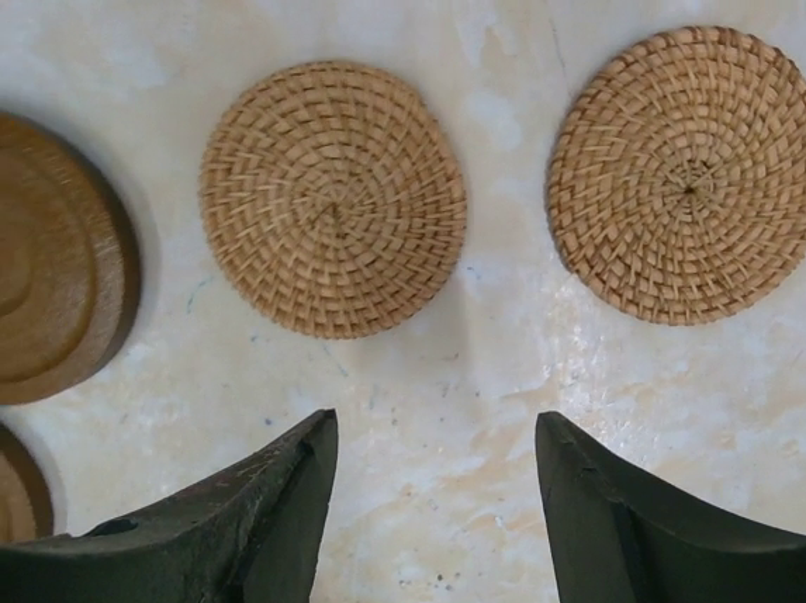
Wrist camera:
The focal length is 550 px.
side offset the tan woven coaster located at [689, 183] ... 9.4 cm to the right
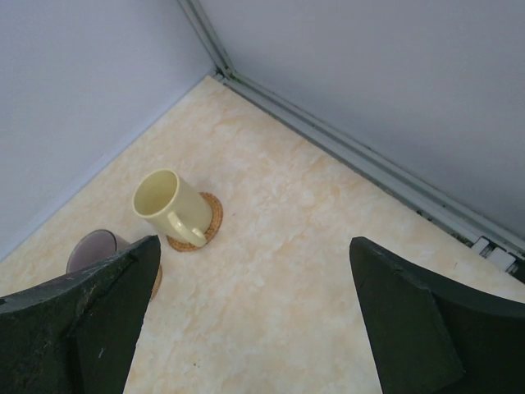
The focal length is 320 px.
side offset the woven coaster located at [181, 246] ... 12.4 cm to the left
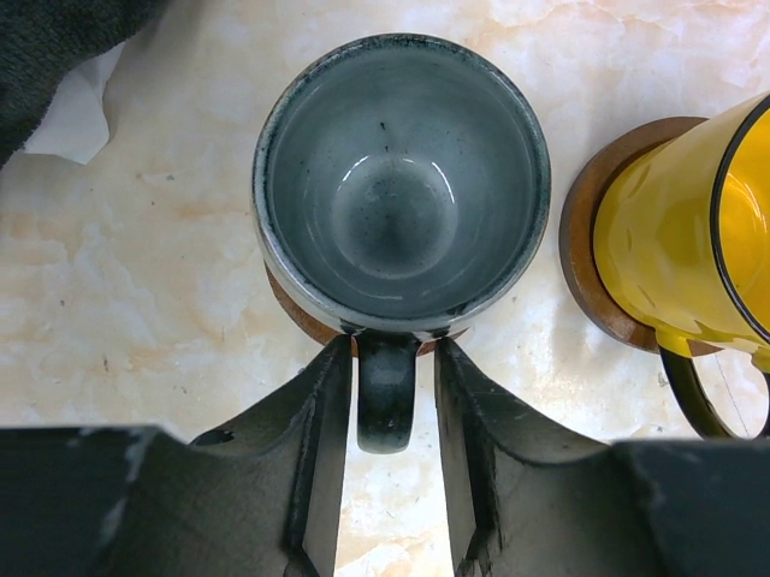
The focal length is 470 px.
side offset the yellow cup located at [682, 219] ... 8.8 cm to the right
